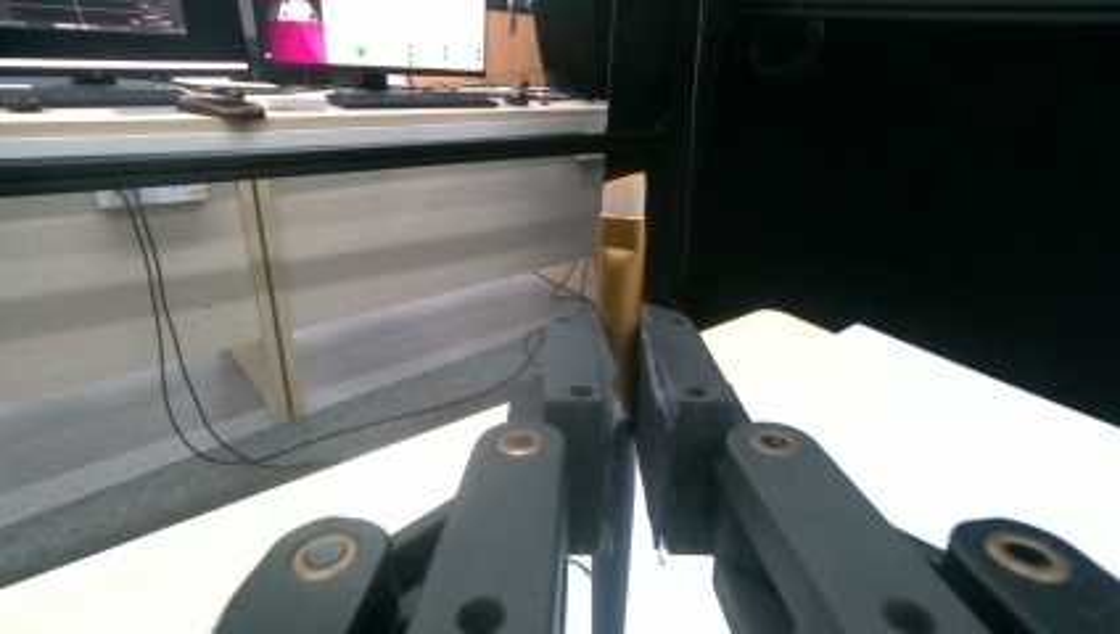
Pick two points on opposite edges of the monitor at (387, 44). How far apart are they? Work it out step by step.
Physical size ~ 60.3 cm
Edge pixels: (260, 44), (484, 44)
Apparent size = 484 - 260 = 224 px
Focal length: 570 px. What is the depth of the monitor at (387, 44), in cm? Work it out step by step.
Depth = focal length * physical size / apparent size = 570 * 60.3 / 224 = 153.4 cm
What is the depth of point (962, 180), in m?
1.085
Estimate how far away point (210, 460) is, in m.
1.362
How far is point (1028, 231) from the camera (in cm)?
101.6
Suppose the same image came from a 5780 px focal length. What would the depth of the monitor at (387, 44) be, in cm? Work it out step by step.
Depth = focal length * physical size / apparent size = 5780 * 60.3 / 224 = 1556.0 cm
